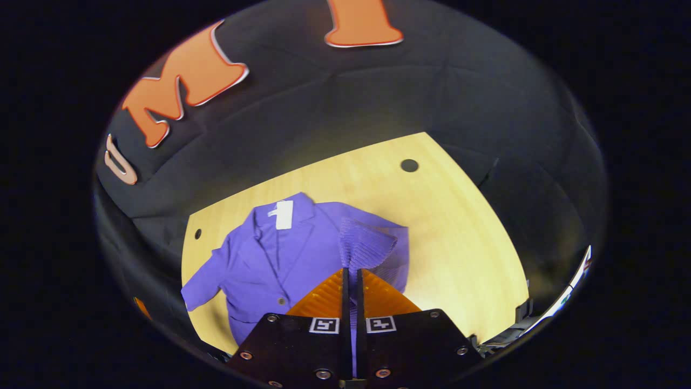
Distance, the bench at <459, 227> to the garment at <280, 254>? 40.9cm.
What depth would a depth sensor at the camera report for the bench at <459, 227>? 31.2cm.
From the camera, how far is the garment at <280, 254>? 37.1cm.
